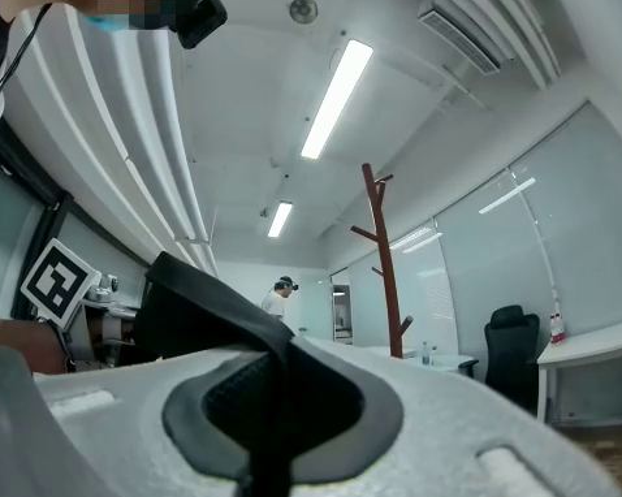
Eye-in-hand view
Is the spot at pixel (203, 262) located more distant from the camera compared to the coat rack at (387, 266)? Yes.
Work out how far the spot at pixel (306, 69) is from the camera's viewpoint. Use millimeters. Its depth is about 1587 millimeters.
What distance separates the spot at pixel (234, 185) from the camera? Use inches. Its depth is about 123.5 inches.
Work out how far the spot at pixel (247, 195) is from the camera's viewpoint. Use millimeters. 3452 millimeters.
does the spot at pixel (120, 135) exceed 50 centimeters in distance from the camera Yes.
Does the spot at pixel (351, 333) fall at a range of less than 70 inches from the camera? No.
